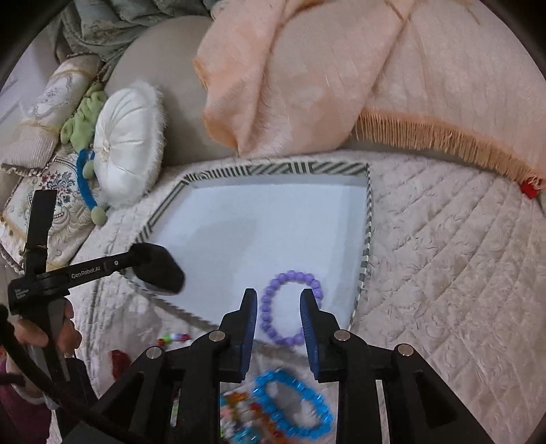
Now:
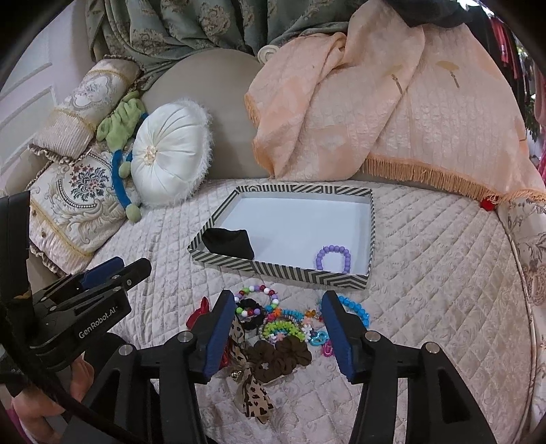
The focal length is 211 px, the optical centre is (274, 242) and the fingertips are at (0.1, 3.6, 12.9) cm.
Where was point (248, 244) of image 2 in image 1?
[177, 265]
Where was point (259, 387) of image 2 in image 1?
out of view
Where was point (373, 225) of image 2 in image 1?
[367, 225]
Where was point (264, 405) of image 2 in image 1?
out of view
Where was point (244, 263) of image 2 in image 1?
[165, 298]
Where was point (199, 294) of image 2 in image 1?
[127, 331]
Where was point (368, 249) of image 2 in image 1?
[357, 275]
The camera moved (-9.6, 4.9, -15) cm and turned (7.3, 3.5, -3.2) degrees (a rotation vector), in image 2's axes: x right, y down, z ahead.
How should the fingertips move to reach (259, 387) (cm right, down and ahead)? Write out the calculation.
In image 1: out of view, so can't triangulate
Depth by eye: about 19.5 cm
Right of the camera: about -1.7 cm
Down from the camera: about 16.2 cm
Offset = (right, down, depth) - fingertips = (-1.7, 16.2, 19.5) - (0.1, 3.6, 12.9) = (-1.8, 12.6, 6.6) cm
Between the fingers? no
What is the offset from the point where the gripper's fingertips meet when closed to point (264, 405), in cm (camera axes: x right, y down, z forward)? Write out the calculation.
In image 1: out of view, so can't triangulate
Depth by eye: about 17.0 cm
Right of the camera: about -1.0 cm
Down from the camera: about 16.9 cm
Offset = (right, down, depth) - fingertips = (-1.0, 16.9, 17.0) - (0.1, 3.6, 12.9) = (-1.1, 13.3, 4.1) cm
Between the fingers? no
